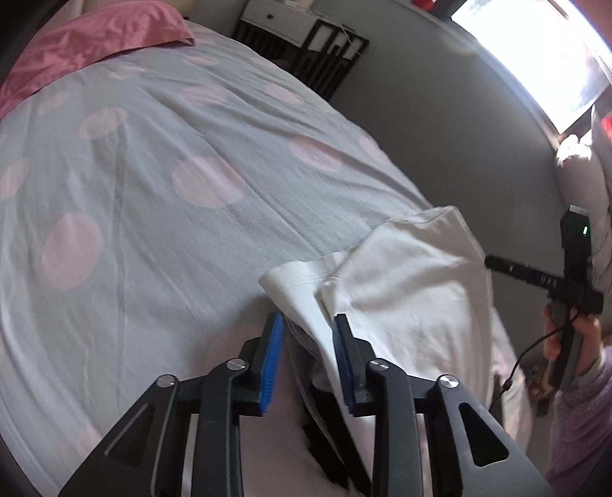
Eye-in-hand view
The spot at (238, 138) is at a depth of 10 inches.
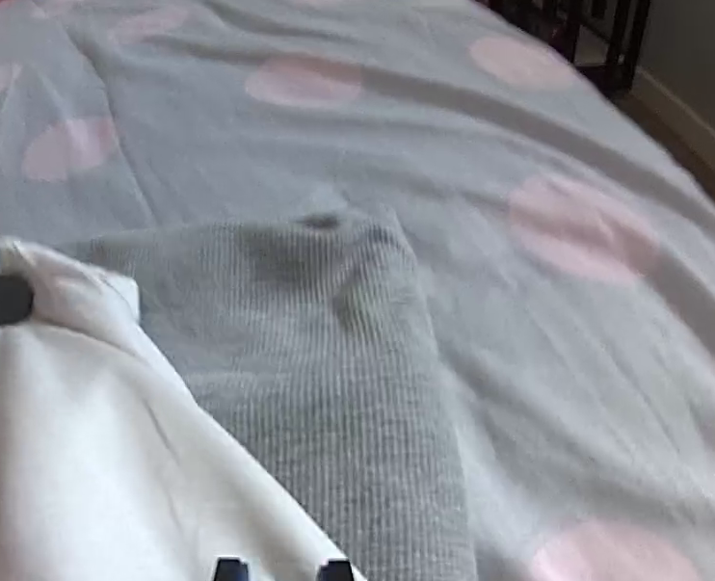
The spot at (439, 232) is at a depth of 11 inches.
